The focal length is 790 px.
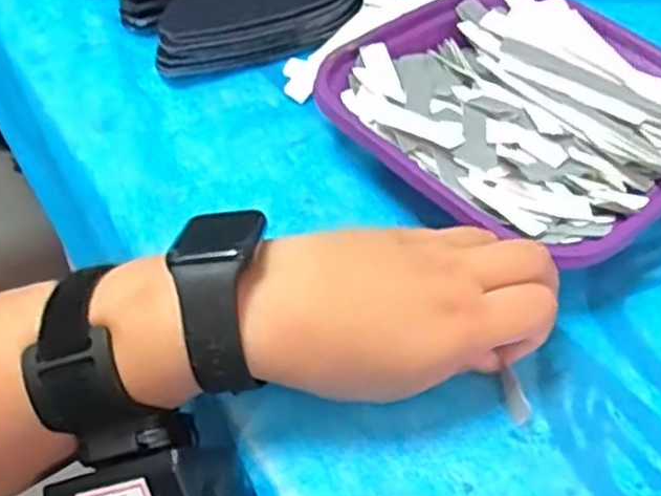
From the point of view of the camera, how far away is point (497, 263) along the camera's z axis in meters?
0.315

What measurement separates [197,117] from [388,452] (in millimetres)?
231

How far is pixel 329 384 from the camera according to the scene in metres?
0.292

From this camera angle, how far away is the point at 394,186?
0.415m

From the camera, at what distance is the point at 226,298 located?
271mm

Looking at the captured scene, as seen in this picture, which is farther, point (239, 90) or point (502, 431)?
point (239, 90)

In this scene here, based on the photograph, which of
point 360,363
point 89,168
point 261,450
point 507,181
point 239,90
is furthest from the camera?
point 239,90

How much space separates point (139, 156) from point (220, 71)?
0.294 feet

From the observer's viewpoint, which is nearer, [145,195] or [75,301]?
[75,301]

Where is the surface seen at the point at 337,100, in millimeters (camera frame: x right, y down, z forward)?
(4, -78, 416)

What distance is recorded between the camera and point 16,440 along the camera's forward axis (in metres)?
0.302

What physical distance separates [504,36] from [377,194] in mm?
143

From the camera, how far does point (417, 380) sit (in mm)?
303

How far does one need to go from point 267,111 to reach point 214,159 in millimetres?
51

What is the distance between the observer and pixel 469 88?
17.08 inches

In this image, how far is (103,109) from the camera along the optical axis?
17.49 inches

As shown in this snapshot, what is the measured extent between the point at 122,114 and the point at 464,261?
0.225 metres

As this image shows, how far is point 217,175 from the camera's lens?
42.4 centimetres

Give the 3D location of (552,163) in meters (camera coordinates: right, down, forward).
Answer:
(0.114, -0.043, 0.400)

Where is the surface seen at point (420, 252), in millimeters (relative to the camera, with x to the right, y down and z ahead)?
(36, 2, 310)

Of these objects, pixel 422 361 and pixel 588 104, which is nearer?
pixel 422 361

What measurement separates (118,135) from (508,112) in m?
0.211

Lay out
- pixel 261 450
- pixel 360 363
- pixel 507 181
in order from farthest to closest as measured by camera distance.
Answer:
pixel 507 181 > pixel 261 450 > pixel 360 363
